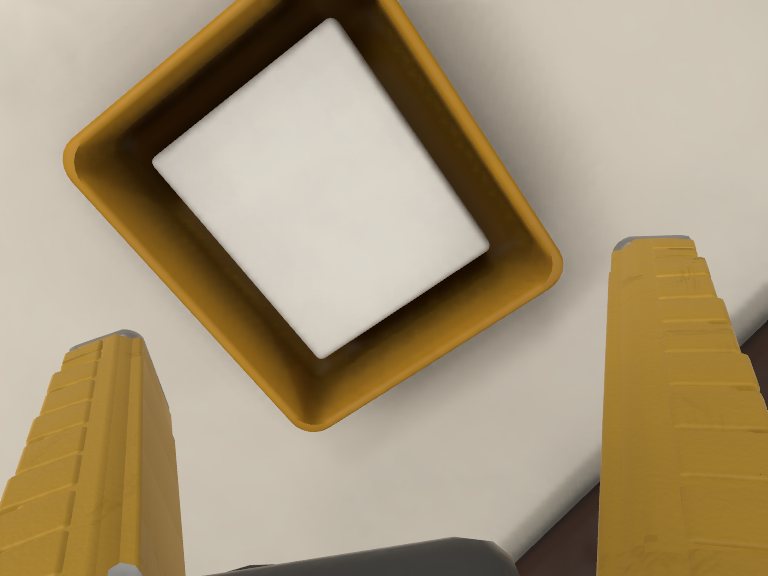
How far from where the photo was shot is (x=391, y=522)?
1.229 ft

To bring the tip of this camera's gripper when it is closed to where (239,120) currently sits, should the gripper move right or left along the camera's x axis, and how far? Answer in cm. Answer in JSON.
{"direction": "left", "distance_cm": 5.7}

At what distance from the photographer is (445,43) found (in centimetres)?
27.7

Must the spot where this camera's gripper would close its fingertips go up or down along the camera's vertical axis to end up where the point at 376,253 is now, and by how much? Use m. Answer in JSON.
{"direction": "up", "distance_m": 0.027}

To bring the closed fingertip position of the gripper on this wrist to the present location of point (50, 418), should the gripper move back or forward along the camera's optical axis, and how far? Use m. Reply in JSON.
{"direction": "back", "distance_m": 0.045}

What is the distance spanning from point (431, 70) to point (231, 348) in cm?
14.0

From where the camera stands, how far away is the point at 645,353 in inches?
4.16

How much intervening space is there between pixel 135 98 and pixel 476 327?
0.161m

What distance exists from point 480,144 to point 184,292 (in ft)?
0.440

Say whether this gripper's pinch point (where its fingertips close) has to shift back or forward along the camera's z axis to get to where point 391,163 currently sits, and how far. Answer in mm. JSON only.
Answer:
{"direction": "forward", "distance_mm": 91}

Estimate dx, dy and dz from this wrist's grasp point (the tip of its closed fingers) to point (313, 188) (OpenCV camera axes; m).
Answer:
(-0.029, -0.053, 0.095)

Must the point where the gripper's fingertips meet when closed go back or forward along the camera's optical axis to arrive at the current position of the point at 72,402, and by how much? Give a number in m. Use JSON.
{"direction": "back", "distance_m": 0.040}

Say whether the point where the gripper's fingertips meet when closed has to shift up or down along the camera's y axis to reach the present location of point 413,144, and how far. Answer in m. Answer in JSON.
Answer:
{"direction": "up", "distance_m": 0.070}

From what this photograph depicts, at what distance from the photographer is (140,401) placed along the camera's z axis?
13.0 cm

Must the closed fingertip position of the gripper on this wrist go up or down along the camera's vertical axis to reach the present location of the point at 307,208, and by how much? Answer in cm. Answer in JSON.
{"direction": "up", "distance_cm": 4.5}

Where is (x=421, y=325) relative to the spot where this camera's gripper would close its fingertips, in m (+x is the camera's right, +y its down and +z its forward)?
(0.019, 0.006, 0.132)

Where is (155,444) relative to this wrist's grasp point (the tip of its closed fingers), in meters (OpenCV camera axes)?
(-0.046, 0.021, -0.040)

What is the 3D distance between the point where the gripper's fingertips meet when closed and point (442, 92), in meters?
0.108

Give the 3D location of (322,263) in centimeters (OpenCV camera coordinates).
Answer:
(-2.7, -1.1, 27.6)

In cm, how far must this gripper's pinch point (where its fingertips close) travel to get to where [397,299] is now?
11.4
